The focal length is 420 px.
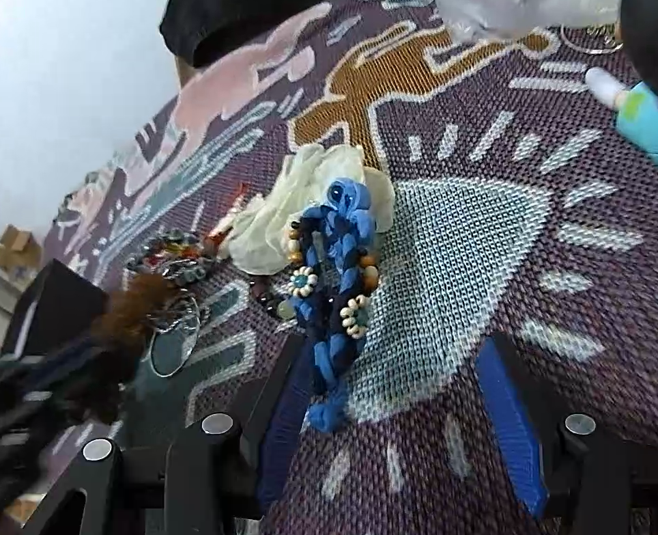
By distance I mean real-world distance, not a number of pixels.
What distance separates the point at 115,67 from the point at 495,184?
6.103 ft

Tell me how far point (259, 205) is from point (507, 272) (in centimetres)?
15.0

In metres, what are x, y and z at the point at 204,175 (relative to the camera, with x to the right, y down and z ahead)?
(-0.102, -0.071, 0.323)

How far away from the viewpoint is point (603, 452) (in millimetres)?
61

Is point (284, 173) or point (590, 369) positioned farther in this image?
point (284, 173)

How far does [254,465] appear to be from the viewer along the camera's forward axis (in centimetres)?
7.2

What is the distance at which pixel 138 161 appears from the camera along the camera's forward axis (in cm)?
46.9

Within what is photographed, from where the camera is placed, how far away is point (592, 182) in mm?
129

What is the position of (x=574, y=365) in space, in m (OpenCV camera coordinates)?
(0.069, 0.030, 0.104)

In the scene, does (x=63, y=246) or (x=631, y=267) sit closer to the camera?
(x=631, y=267)

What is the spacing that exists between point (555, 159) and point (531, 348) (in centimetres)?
7.8

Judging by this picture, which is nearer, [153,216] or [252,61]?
[153,216]

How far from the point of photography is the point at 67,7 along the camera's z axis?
124.4 centimetres

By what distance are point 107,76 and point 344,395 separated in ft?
6.23

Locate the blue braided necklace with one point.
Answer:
(333, 272)

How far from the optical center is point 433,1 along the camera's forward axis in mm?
278

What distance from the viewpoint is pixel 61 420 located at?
133 millimetres

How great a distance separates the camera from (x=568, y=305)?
4.48 inches
